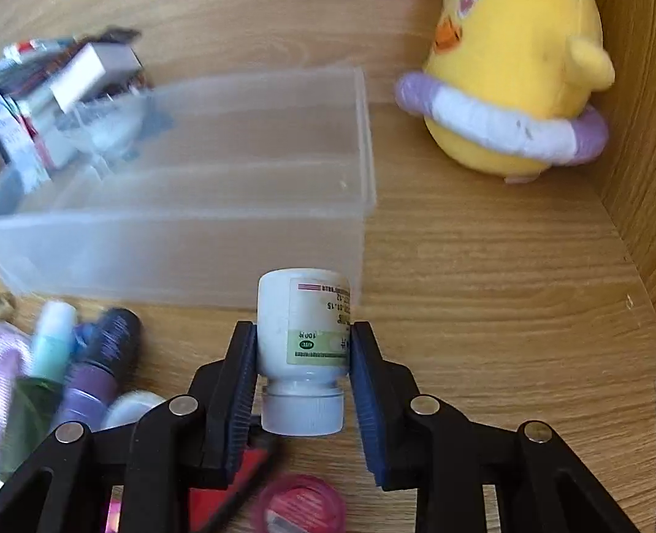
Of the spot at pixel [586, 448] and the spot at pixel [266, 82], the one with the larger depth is the spot at pixel [266, 82].
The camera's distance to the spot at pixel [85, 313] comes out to 20.5 cm.
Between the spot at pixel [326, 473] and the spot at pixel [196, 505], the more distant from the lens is the spot at pixel [326, 473].
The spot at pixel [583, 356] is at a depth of 16.4 cm.
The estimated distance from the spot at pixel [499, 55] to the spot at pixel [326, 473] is 23.3 cm.
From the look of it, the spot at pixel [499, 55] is 17.9 cm from the camera.
